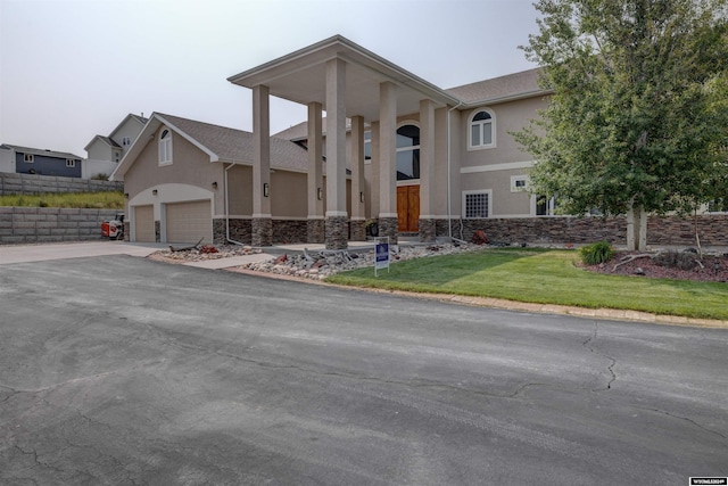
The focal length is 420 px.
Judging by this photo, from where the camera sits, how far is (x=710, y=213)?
14.9 meters

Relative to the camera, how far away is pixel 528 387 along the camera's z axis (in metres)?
3.89

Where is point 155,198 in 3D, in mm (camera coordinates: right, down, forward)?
(-10577, -2248, 21156)

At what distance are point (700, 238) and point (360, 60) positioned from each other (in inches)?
538

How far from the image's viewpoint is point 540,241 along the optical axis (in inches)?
718

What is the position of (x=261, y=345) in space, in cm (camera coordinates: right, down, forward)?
(-128, 128, 520)

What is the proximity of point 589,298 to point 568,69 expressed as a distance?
757 cm

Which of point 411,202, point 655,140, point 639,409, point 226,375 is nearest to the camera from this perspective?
point 639,409

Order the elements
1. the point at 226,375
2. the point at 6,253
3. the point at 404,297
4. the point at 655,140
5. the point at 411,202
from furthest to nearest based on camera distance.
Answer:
the point at 411,202
the point at 6,253
the point at 655,140
the point at 404,297
the point at 226,375

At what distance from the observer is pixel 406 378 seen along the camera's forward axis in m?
4.13

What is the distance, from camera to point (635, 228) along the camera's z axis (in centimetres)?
1252

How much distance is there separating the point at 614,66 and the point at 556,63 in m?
1.48

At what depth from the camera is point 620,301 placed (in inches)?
287

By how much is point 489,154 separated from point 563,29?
26.2 feet

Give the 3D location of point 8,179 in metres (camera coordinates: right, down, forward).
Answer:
(-21.84, -3.91, 25.66)

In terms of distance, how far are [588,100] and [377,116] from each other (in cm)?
1118

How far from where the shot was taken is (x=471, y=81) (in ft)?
72.7

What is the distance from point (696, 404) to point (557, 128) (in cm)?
953

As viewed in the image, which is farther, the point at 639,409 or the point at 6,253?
the point at 6,253

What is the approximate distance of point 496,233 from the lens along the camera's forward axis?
19.4m

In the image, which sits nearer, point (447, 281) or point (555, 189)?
point (447, 281)

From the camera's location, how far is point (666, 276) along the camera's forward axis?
9742 millimetres

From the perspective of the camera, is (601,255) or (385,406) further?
(601,255)
